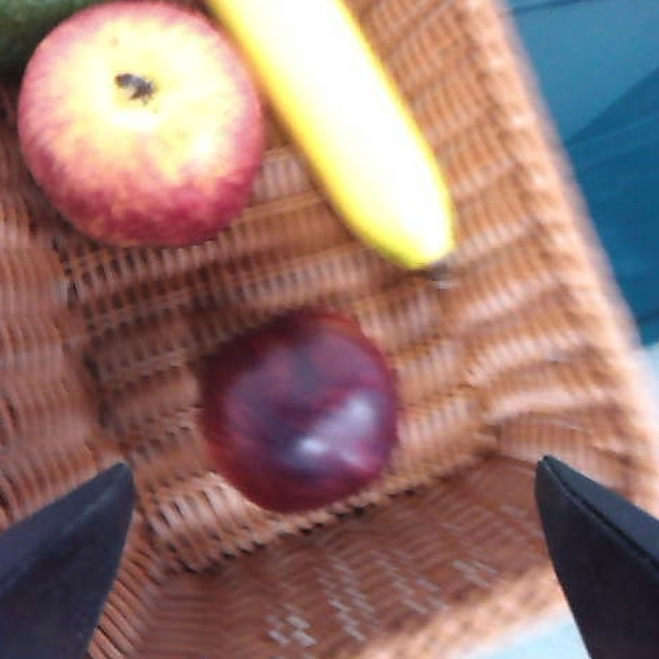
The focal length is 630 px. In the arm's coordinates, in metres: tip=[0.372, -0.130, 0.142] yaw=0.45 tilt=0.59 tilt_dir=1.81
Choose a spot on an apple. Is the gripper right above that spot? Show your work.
Apple: pixel (139, 123)
Spot straight below the gripper: (316, 473)
Gap right in the image ≈ -0.049 m
Gap up in the image ≈ 0.092 m
Image right, in the arm's axes = (cos(yaw), sin(yaw)) = (cos(0.45), sin(0.45)) = (0.900, 0.435)
Image up, in the arm's axes = (-sin(yaw), cos(yaw)) = (-0.435, 0.900)
Move = gap right * image right + gap up * image up = -0.049 * (0.900, 0.435) + 0.092 * (-0.435, 0.900) = (-0.084, 0.061) m
New position = tip + move = (0.372, -0.130) + (-0.084, 0.061) = (0.288, -0.069) m
Length of the move = sqrt((-0.084)^2 + 0.061^2) = 0.104 m
Lined up (within 0.02 m)? 0.104 >= 0.02, so no
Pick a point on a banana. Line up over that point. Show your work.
Banana: pixel (335, 117)
Spot straight below the gripper: (316, 473)
Gap right in the image ≈ 0.007 m
Gap up in the image ≈ 0.114 m
Image right, in the arm's axes = (cos(yaw), sin(yaw)) = (cos(0.45), sin(0.45)) = (0.900, 0.435)
Image up, in the arm's axes = (-sin(yaw), cos(yaw)) = (-0.435, 0.900)
Move = gap right * image right + gap up * image up = 0.007 * (0.900, 0.435) + 0.114 * (-0.435, 0.900) = (-0.043, 0.106) m
New position = tip + move = (0.372, -0.130) + (-0.043, 0.106) = (0.329, -0.024) m
Length of the move = sqrt((-0.043)^2 + 0.106^2) = 0.114 m
Already lined up (within 0.02 m)? 0.114 >= 0.02, so no
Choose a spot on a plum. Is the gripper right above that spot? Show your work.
Plum: pixel (298, 410)
Spot straight below the gripper: (316, 473)
Gap right in the image ≈ -0.005 m
Gap up in the image ≈ 0.017 m
Image right, in the arm's axes = (cos(yaw), sin(yaw)) = (cos(0.45), sin(0.45)) = (0.900, 0.435)
Image up, in the arm's axes = (-sin(yaw), cos(yaw)) = (-0.435, 0.900)
Move = gap right * image right + gap up * image up = -0.005 * (0.900, 0.435) + 0.017 * (-0.435, 0.900) = (-0.012, 0.013) m
New position = tip + move = (0.372, -0.130) + (-0.012, 0.013) = (0.360, -0.117) m
Length of the move = sqrt((-0.012)^2 + 0.013^2) = 0.018 m
Lined up (within 0.02 m)? 0.018 < 0.02, so yes
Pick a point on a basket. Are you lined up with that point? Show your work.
Basket: pixel (537, 326)
Spot straight below the gripper: (316, 473)
Gap right in the image ≈ 0.076 m
Gap up in the image ≈ 0.048 m
Image right, in the arm's axes = (cos(yaw), sin(yaw)) = (cos(0.45), sin(0.45)) = (0.900, 0.435)
Image up, in the arm's axes = (-sin(yaw), cos(yaw)) = (-0.435, 0.900)
Move = gap right * image right + gap up * image up = 0.076 * (0.900, 0.435) + 0.048 * (-0.435, 0.900) = (0.048, 0.076) m
New position = tip + move = (0.372, -0.130) + (0.048, 0.076) = (0.420, -0.054) m
Length of the move = sqrt(0.048^2 + 0.076^2) = 0.090 m
Lined up (within 0.02 m)? 0.090 >= 0.02, so no
